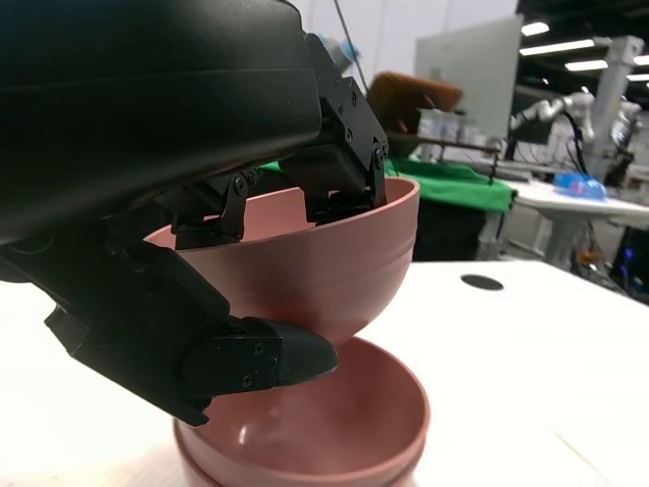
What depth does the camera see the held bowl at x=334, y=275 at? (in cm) About 13.4cm from the camera.
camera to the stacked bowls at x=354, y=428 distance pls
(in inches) Roughly 9.2in.
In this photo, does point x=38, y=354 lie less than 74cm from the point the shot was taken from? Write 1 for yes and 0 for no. 1
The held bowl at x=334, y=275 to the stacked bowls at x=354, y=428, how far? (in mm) Straight line: 140mm.
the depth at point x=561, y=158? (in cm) It's 276.0cm away.
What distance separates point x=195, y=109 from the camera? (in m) Looks like 0.065m.
